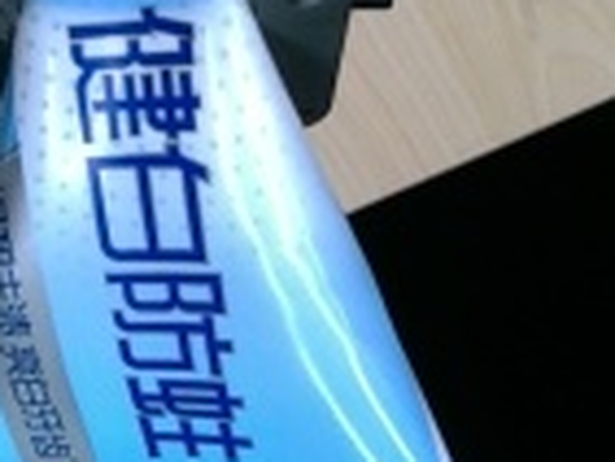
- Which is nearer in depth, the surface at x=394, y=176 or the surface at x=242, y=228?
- The surface at x=242, y=228.
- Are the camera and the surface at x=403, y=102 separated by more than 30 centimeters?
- Yep.
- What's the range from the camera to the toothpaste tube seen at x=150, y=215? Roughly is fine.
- 8 centimeters.
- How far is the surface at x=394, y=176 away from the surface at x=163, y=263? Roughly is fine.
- 41 centimeters.
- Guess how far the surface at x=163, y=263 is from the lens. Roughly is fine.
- 8 centimeters.
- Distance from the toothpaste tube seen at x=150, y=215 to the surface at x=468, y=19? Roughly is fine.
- 35 centimeters.
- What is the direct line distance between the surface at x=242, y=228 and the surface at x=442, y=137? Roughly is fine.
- 39 centimeters.
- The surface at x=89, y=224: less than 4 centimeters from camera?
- Nope.
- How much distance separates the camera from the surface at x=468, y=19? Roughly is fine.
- 41 centimeters.
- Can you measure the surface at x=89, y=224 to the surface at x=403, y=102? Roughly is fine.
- 37 centimeters.
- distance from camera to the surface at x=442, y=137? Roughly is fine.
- 47 centimeters.
